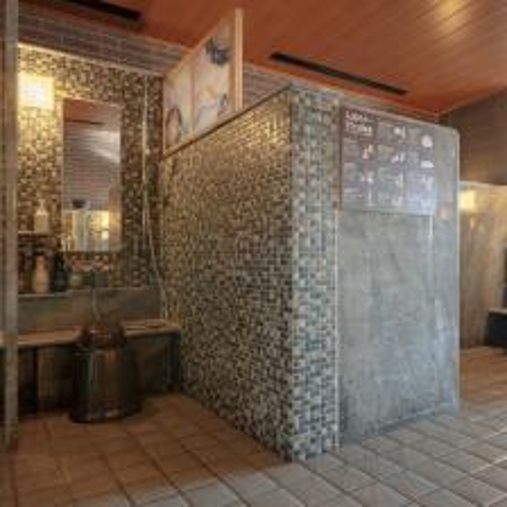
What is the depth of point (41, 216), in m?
3.178
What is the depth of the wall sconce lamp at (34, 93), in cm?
318.4
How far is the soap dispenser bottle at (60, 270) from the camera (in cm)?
322.1
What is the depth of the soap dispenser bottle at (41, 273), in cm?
315.4
